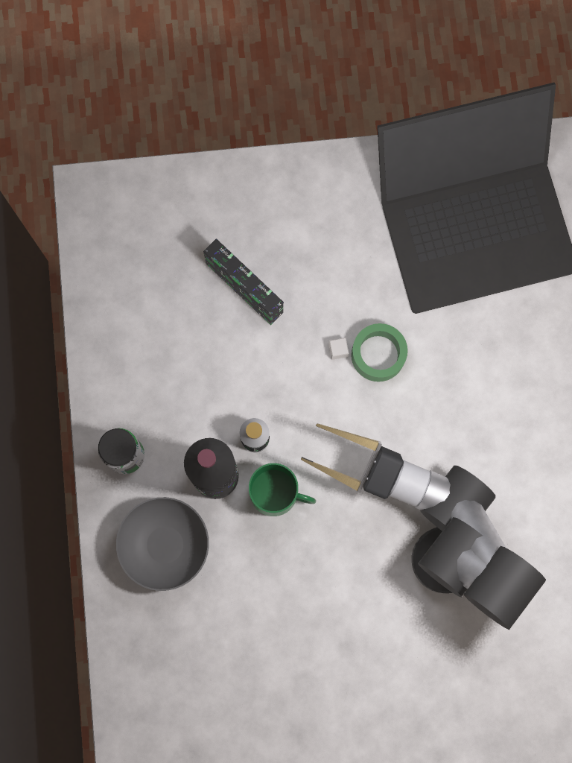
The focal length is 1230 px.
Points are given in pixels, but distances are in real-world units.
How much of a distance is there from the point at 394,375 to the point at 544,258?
38.2 centimetres

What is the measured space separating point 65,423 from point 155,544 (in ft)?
2.743

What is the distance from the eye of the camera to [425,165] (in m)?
2.372

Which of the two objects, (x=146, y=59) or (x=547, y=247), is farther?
(x=146, y=59)

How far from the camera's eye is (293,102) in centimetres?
322.8

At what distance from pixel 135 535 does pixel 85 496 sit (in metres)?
0.124

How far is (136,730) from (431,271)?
1040 mm

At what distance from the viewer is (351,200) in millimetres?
2449

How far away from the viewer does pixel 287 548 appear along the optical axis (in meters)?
2.329

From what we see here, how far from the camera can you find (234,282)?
7.670ft

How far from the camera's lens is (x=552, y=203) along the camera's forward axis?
243.9 centimetres

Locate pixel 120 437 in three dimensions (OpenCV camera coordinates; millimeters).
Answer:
(-302, 102, 2232)

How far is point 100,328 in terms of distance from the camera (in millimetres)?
2400

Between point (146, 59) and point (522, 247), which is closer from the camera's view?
point (522, 247)

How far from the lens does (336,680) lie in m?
2.287

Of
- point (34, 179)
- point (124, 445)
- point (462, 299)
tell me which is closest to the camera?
point (124, 445)

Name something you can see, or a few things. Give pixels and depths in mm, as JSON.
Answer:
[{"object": "box", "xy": [243, 282], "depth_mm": 2324}]

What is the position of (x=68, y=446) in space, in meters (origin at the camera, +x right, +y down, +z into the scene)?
(-0.545, 0.163, 3.066)
